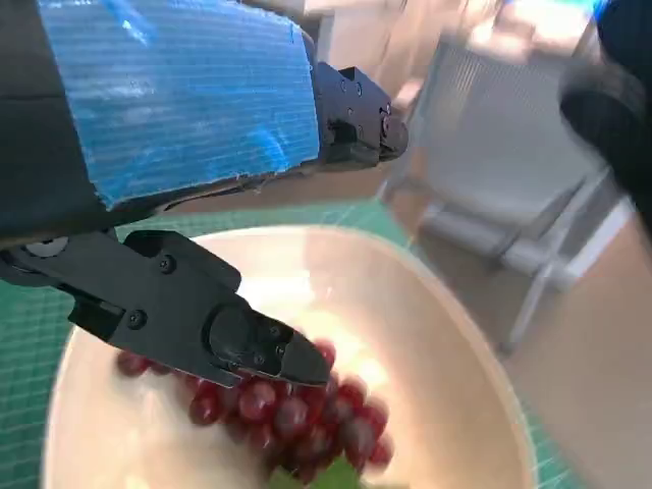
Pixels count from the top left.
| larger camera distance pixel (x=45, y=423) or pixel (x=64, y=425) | Pixel (x=45, y=423). |
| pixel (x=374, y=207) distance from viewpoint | 49.3 cm. |
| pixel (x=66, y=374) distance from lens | 18.4 cm. |
